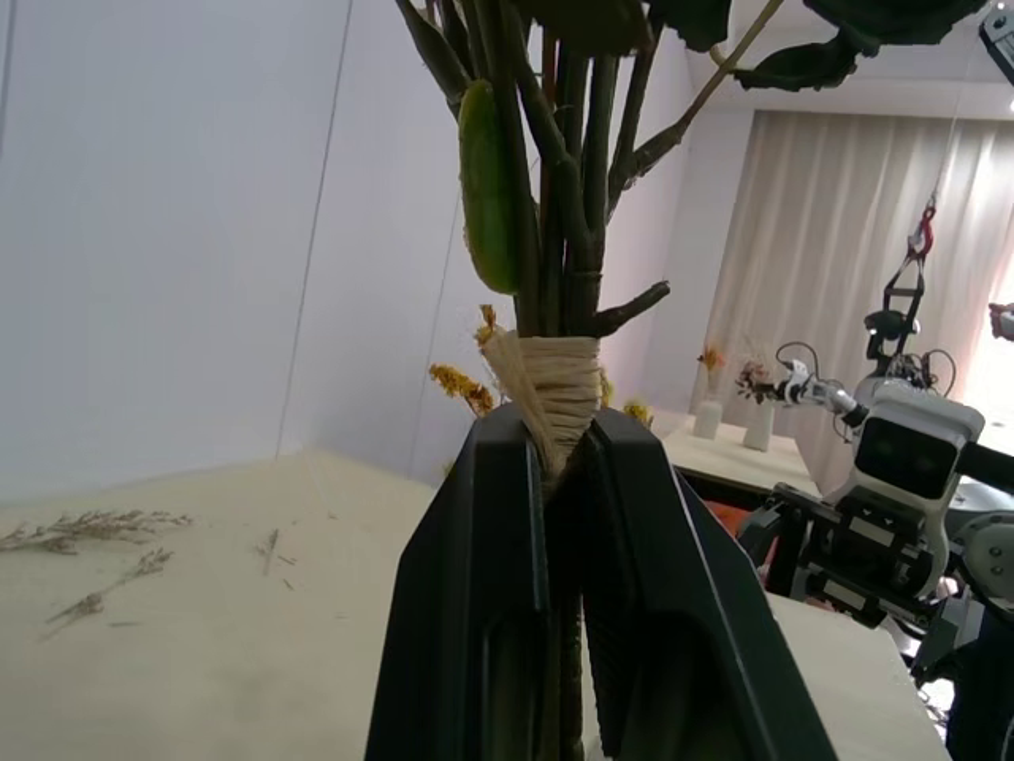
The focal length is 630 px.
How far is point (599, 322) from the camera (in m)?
0.094
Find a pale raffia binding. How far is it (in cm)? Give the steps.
Location: (545, 390)
Edge pixels: (518, 407), (599, 368)
Apparent size = √((599 - 518)² + (407 - 368)²) = 90 px
Real size ≈ 1.2 cm
Distance from the camera = focal length · real size / apparent size = 630 · 1.2 / 90 = 8.4 cm
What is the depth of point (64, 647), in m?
0.347
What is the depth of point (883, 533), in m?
0.273
